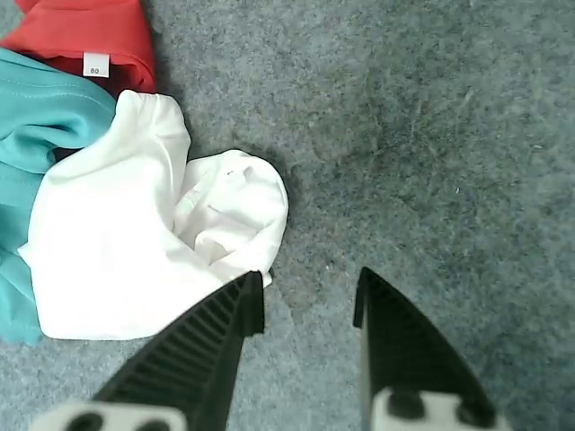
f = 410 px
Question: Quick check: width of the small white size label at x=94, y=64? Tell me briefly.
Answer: 14 mm or so.

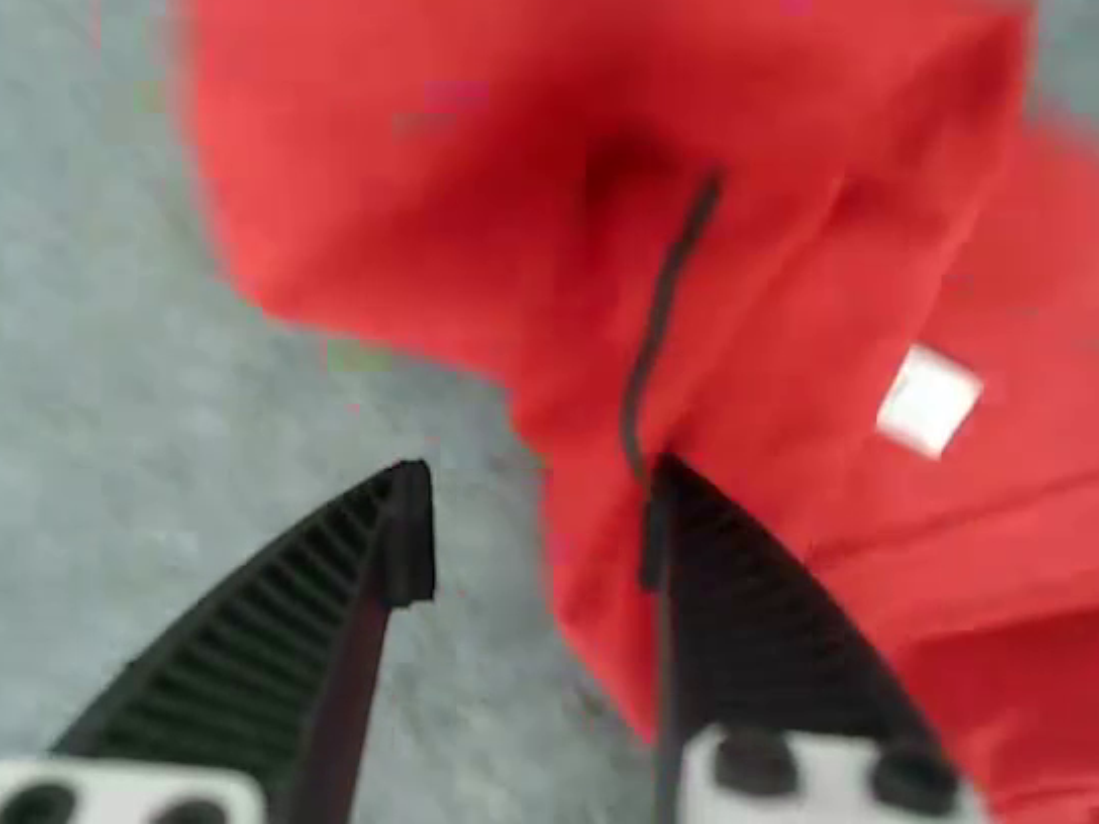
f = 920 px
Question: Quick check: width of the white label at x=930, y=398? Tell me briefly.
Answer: 16 mm or so.

